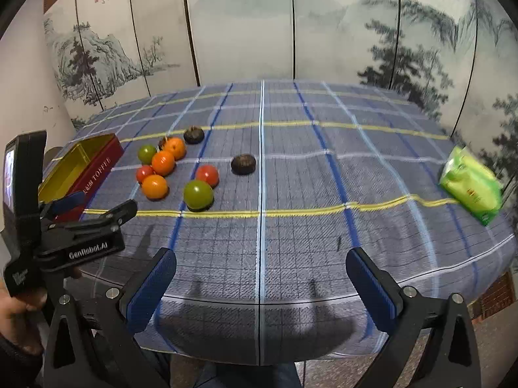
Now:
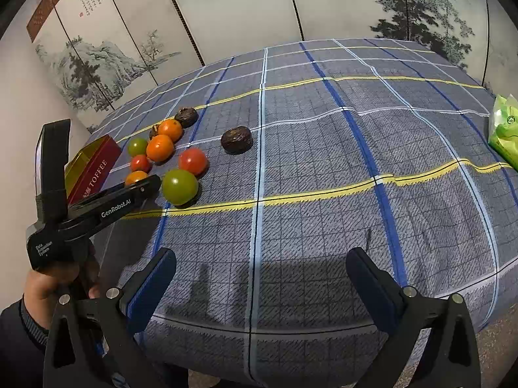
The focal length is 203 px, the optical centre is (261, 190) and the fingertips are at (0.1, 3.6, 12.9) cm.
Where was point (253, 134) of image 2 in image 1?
[256, 161]
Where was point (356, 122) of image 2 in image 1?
[335, 163]
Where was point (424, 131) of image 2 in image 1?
[385, 174]
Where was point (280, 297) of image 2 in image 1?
[280, 278]
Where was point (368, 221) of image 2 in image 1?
[338, 232]
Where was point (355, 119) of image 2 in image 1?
[334, 160]
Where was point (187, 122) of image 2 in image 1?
[195, 140]
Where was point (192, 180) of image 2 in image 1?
[209, 190]
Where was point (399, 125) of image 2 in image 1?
[367, 168]
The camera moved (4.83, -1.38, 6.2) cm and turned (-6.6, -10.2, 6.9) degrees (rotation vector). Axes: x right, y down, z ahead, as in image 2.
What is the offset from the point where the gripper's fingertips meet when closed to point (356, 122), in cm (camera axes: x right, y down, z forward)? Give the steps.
Match in image 1: (335, 163)
Lens distortion: too large to triangulate
Depth by eye ≈ 19.8 cm
Right of the camera ≈ 10.6 cm
Down from the camera ≈ -7.6 cm
Offset = (right, down, depth) - fingertips = (10.6, -7.6, 19.8) - (0.1, 3.6, 12.9) = (10.5, -11.2, 6.9) cm
Is that point where the fingertips would close? no
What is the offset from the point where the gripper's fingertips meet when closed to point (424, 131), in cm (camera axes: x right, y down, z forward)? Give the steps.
Match in image 1: (385, 174)
Lens distortion: too large to triangulate
Depth by eye ≈ 16.3 cm
Right of the camera ≈ 18.2 cm
Down from the camera ≈ -6.6 cm
Offset = (right, down, depth) - fingertips = (18.2, -6.6, 16.3) - (0.1, 3.6, 12.9) = (18.1, -10.2, 3.4) cm
Is that point where the fingertips would close? no
